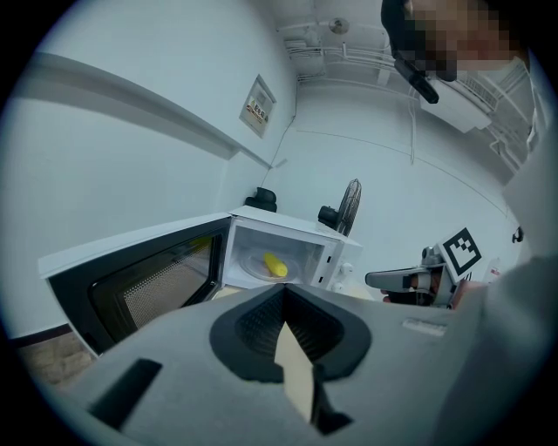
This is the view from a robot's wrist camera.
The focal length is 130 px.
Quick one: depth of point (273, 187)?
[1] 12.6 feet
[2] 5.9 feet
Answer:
2
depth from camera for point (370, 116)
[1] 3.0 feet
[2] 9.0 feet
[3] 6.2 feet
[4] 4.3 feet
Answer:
4
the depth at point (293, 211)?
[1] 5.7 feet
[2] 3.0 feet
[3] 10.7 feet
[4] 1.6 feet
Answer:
1
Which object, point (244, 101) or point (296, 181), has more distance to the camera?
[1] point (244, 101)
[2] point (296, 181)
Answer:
2
